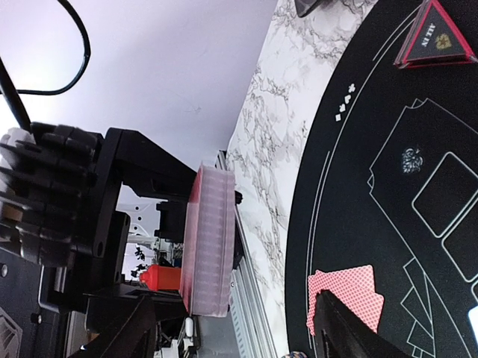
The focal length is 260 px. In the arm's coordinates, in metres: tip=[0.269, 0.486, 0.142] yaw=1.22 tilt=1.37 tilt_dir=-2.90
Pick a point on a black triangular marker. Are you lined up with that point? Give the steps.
Black triangular marker: at (435, 41)
Where the gripper would land if lowered straight down: (235, 307)
Offset right in the picture: about 0.090 m
Offset up in the picture: about 0.138 m
Picture right, in the arm's axes = (cos(yaw), sin(yaw)) = (cos(1.22), sin(1.22)) = (0.344, 0.939)
Picture up, in the arm's axes = (-sin(yaw), cos(yaw)) = (-0.939, 0.344)
Move = offset right * picture right + offset up * picture up = 0.090 * (0.344, 0.939) + 0.138 * (-0.939, 0.344) = (-0.099, 0.132) m
New position = tip + move = (0.269, 0.486) + (-0.099, 0.132) = (0.170, 0.618) m
Distance to move = sqrt((-0.099)^2 + 0.132^2) = 0.165 m
Lined up (within 0.02 m)? 0.165 >= 0.02, so no
